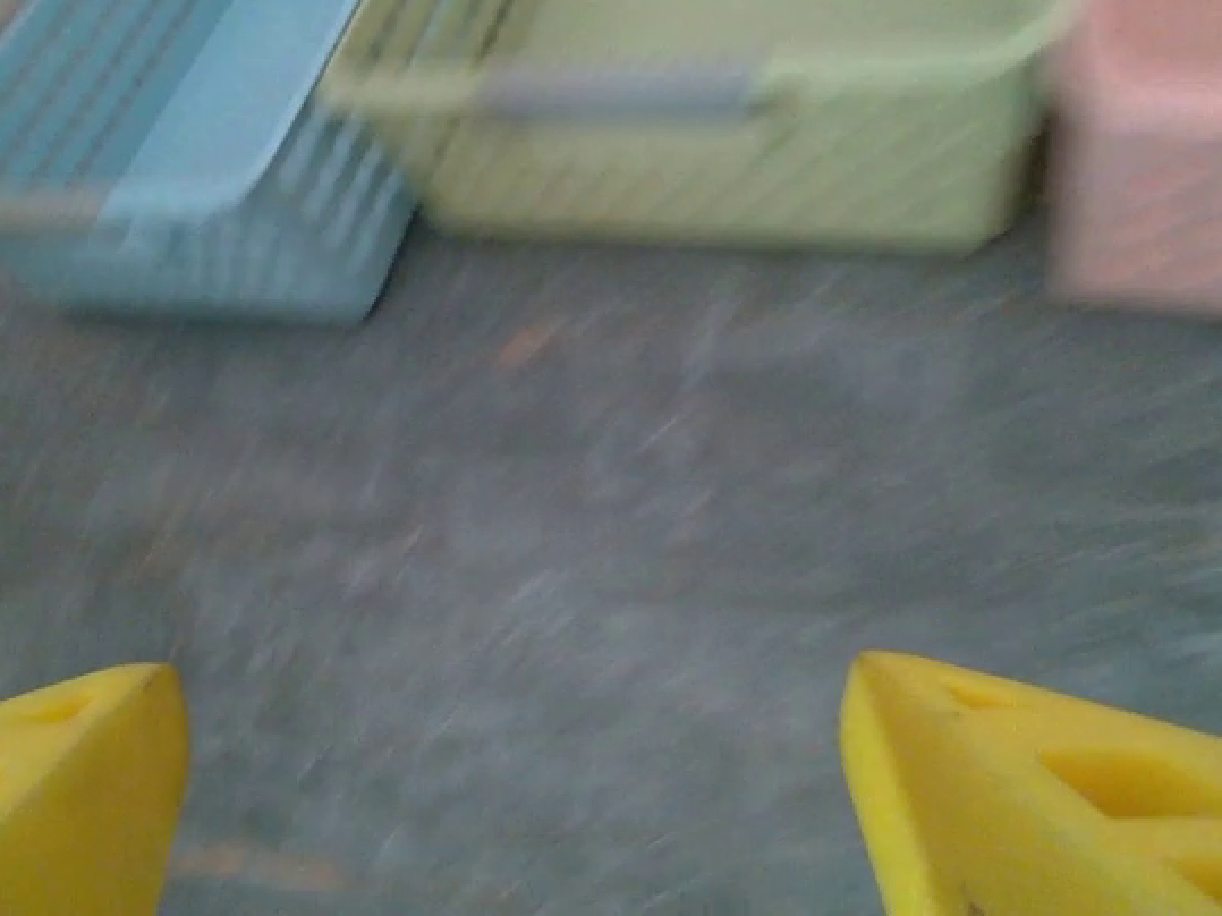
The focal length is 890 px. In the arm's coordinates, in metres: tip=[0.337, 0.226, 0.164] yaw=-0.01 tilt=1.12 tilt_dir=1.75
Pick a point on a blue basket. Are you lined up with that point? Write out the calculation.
Blue basket: pixel (137, 155)
Where the gripper would land if lowered vertically: (740, 865)
Gap right in the picture ≈ -0.257 m
Gap up in the picture ≈ 0.332 m
Picture right, in the arm's axes = (cos(yaw), sin(yaw)) = (cos(-0.01), sin(-0.01)) = (1.000, -0.010)
Picture up, in the arm's axes = (-sin(yaw), cos(yaw)) = (0.010, 1.000)
Move = gap right · picture right + gap up · picture up = -0.257 · (1.000, -0.010) + 0.332 · (0.010, 1.000) = (-0.254, 0.335) m
New position = tip + move = (0.337, 0.226) + (-0.254, 0.335) = (0.083, 0.561) m
Distance to move = √((-0.254)² + 0.335²) = 0.420 m
Lined up (within 0.02 m)? 0.420 ≥ 0.02, so no
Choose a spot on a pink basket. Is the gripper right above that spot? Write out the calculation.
Pink basket: pixel (1139, 168)
Where the gripper would land if lowered vertically: (740, 865)
Gap right in the picture ≈ 0.116 m
Gap up in the picture ≈ 0.121 m
Picture right, in the arm's axes = (cos(yaw), sin(yaw)) = (cos(-0.01), sin(-0.01)) = (1.000, -0.010)
Picture up, in the arm's axes = (-sin(yaw), cos(yaw)) = (0.010, 1.000)
Move = gap right · picture right + gap up · picture up = 0.116 · (1.000, -0.010) + 0.121 · (0.010, 1.000) = (0.117, 0.120) m
New position = tip + move = (0.337, 0.226) + (0.117, 0.120) = (0.454, 0.346) m
Distance to move = √(0.117² + 0.120²) = 0.168 m
Lined up (within 0.02 m)? 0.168 ≥ 0.02, so no
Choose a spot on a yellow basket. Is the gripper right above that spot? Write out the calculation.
Yellow basket: pixel (629, 32)
Where the gripper would land if lowered vertically: (740, 865)
Gap right in the picture ≈ 0.003 m
Gap up in the picture ≈ 0.298 m
Picture right, in the arm's axes = (cos(yaw), sin(yaw)) = (cos(-0.01), sin(-0.01)) = (1.000, -0.010)
Picture up, in the arm's axes = (-sin(yaw), cos(yaw)) = (0.010, 1.000)
Move = gap right · picture right + gap up · picture up = 0.003 · (1.000, -0.010) + 0.298 · (0.010, 1.000) = (0.006, 0.298) m
New position = tip + move = (0.337, 0.226) + (0.006, 0.298) = (0.343, 0.524) m
Distance to move = √(0.006² + 0.298²) = 0.298 m
Lined up (within 0.02 m)? 0.298 ≥ 0.02, so no
